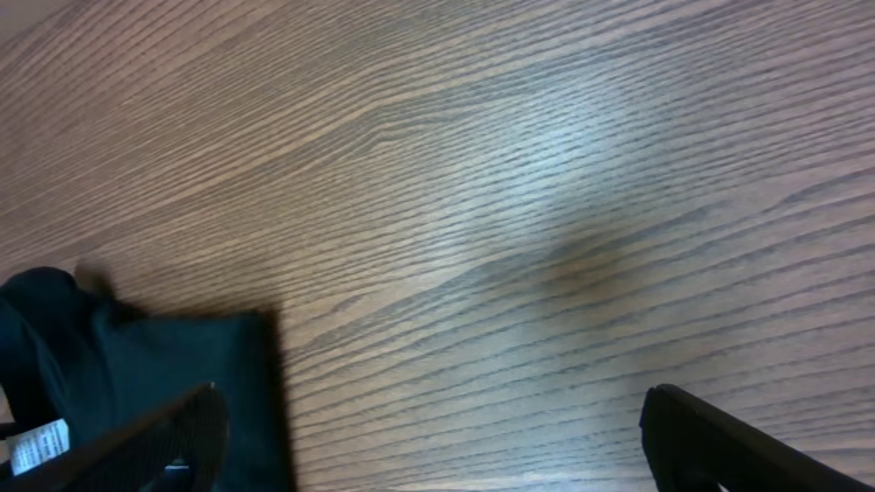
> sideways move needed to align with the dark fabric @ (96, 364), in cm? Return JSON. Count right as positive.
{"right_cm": -25.5}
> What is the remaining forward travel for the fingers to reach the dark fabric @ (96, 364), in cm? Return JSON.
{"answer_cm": 19.0}
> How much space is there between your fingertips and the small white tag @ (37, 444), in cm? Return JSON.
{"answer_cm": 38.3}
